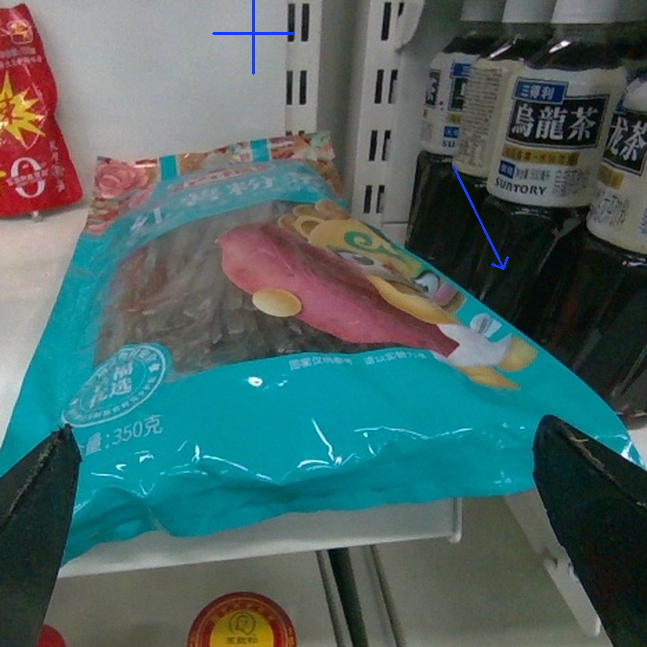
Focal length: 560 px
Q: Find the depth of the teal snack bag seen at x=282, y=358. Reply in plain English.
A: Roughly 19.7 centimetres.
